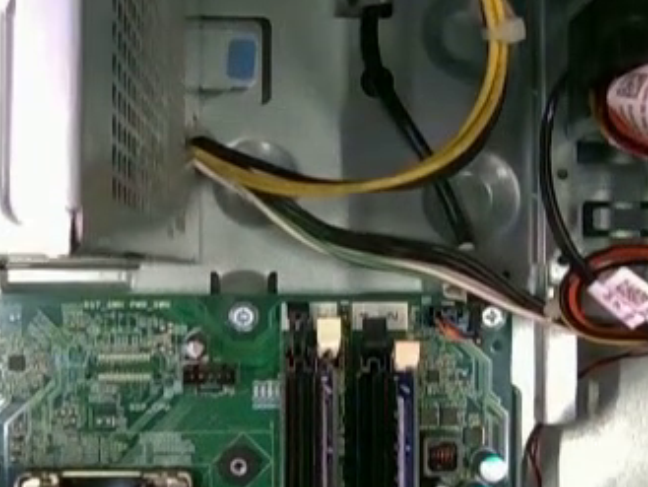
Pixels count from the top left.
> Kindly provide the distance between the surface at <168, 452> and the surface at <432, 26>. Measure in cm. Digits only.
15.1
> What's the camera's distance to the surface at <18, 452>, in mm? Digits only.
219
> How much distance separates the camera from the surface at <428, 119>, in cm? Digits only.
24.3
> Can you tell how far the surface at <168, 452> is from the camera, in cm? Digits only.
22.2
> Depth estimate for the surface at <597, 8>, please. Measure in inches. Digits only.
8.6
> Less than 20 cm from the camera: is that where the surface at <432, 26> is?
no
